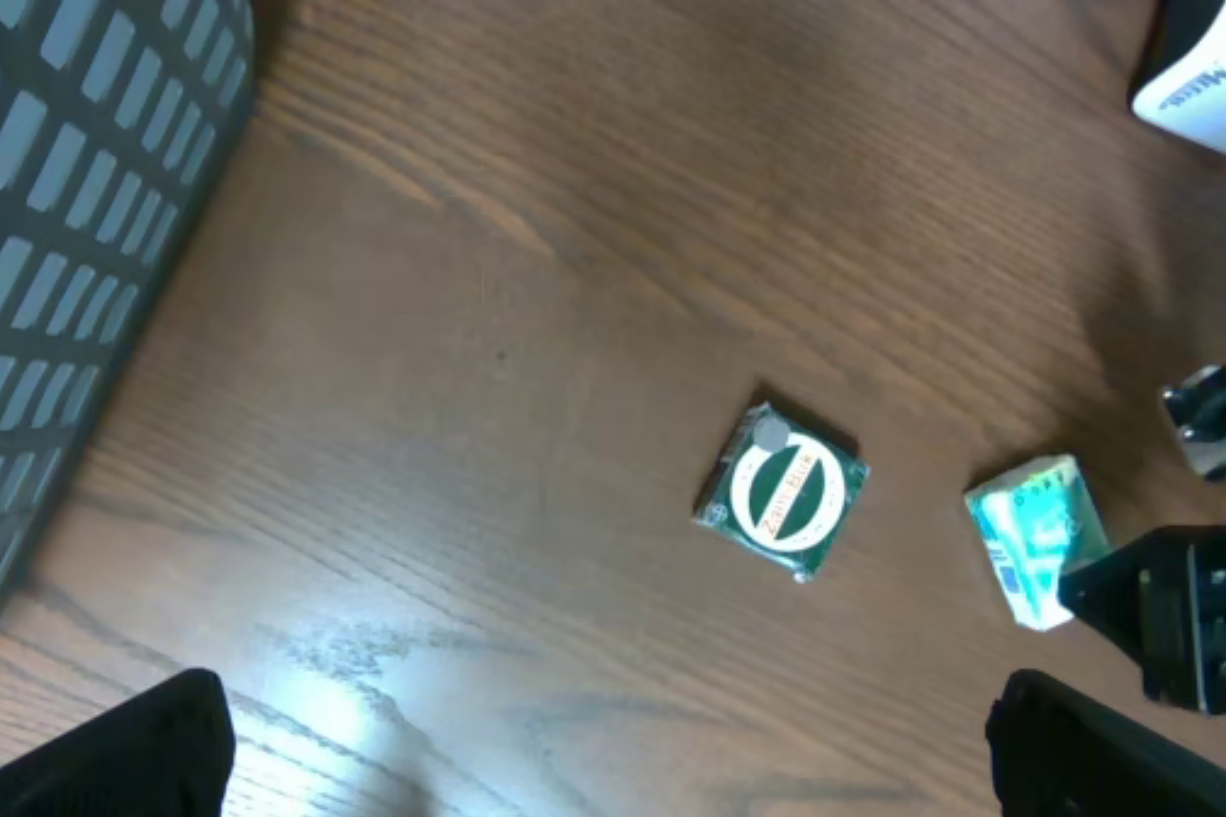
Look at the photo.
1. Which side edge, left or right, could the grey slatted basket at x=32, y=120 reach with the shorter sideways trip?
Left
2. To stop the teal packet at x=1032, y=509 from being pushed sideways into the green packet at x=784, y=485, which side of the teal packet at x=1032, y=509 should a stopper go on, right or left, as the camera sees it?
Left
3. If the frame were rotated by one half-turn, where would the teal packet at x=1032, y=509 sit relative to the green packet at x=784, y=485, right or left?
Left
